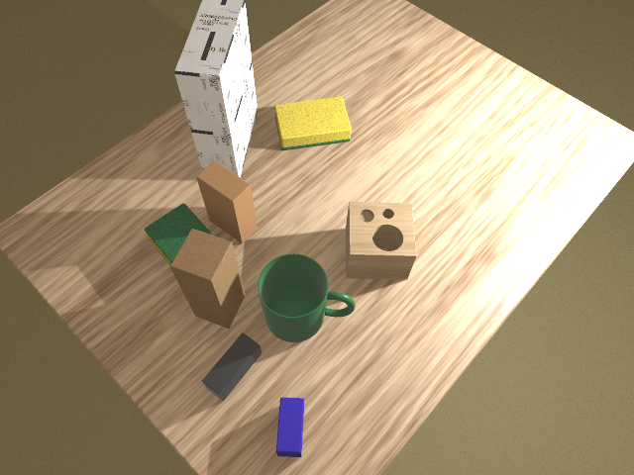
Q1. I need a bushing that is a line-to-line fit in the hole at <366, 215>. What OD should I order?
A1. 0.8 inches

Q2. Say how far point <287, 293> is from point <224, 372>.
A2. 5.4 inches

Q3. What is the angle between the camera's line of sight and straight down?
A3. 30 degrees

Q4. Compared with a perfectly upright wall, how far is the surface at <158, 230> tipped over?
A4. 90 degrees

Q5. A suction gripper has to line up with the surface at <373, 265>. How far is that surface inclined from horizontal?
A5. 90 degrees

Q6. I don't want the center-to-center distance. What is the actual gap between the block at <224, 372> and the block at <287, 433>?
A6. 2.3 inches

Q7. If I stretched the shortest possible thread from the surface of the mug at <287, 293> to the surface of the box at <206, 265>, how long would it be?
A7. 1.2 inches

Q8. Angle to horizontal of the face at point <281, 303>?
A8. 0 degrees

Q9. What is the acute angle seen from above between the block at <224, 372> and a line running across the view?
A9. 54 degrees

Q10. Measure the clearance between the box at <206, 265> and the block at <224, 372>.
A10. 1.1 inches

